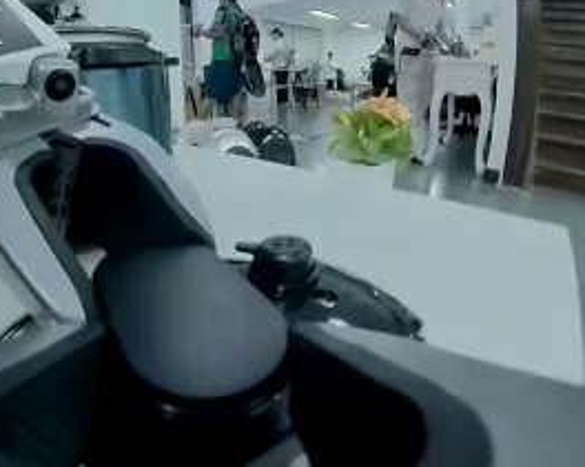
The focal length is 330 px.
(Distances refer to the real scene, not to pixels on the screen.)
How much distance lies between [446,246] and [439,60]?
233.0 cm

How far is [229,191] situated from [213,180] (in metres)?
0.06

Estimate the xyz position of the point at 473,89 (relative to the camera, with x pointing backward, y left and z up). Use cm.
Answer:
(-213.8, -128.6, 91.0)

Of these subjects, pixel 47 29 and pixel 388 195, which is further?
pixel 388 195

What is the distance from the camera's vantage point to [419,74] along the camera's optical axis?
256.9cm

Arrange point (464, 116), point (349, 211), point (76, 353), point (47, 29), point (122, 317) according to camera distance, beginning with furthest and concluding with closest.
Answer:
point (464, 116) → point (349, 211) → point (47, 29) → point (122, 317) → point (76, 353)

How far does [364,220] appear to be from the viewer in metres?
0.44

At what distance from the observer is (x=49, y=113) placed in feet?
0.44

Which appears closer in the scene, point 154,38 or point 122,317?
point 122,317

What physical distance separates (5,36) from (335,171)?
0.37 metres

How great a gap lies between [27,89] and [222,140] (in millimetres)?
1176

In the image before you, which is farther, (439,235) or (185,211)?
(439,235)

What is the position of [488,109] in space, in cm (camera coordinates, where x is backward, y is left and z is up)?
(-214.0, -137.4, 76.6)

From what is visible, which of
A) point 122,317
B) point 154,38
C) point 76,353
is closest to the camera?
point 76,353

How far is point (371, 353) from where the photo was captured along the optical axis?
0.08m

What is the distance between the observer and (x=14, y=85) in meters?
0.12

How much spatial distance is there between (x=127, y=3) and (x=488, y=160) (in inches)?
88.73

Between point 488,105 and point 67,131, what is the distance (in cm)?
258.6

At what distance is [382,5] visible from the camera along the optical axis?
5.61m

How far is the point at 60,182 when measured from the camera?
0.15 m

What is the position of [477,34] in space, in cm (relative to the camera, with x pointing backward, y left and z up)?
(-485.9, -326.6, 305.9)

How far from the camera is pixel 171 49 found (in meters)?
0.91

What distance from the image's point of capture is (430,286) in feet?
1.05
